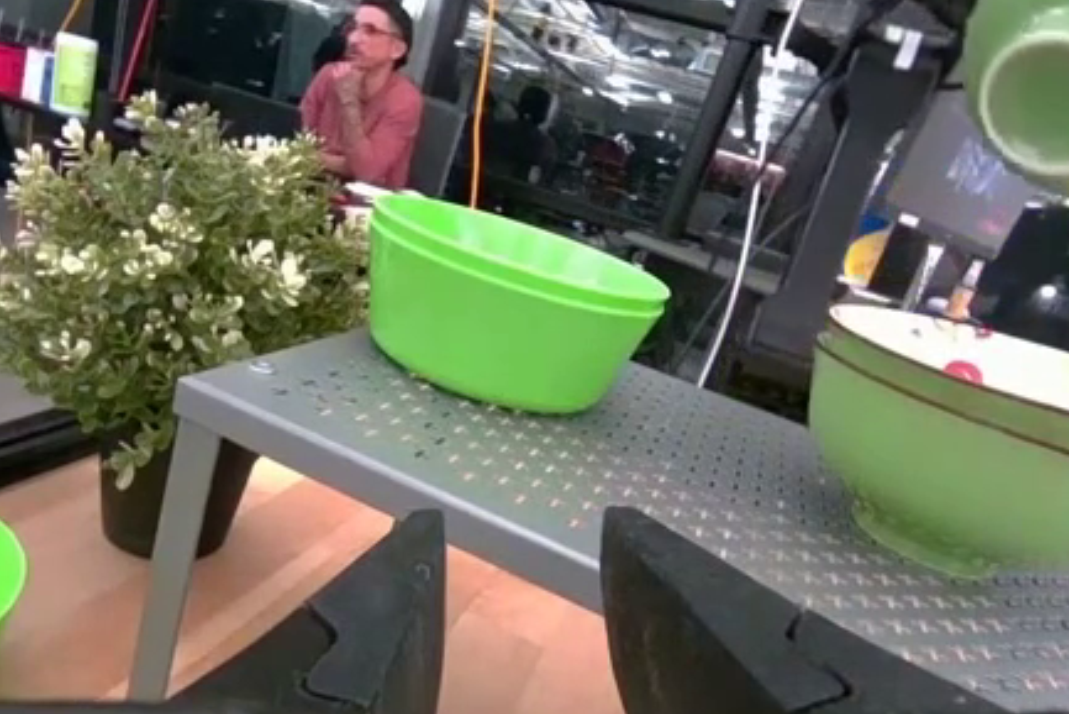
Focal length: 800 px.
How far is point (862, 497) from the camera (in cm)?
26.5
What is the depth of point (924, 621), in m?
0.221
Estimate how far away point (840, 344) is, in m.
0.262
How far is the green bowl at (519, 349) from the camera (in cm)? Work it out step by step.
Real size ~ 9.3 cm
Edge pixels: (370, 293), (617, 372)
Apparent size = sqrt((617 - 370)**2 + (372 - 293)**2) = 259 px
Distance from the camera = focal length * real size / apparent size = 800 * 9.3 / 259 = 28.7 cm
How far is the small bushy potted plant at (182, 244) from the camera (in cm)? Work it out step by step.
Real size ~ 14.6 cm
Edge pixels: (45, 395), (277, 141)
Apparent size = sqrt((277 - 45)**2 + (395 - 141)**2) = 344 px
Distance from the camera = focal length * real size / apparent size = 800 * 14.6 / 344 = 34.0 cm
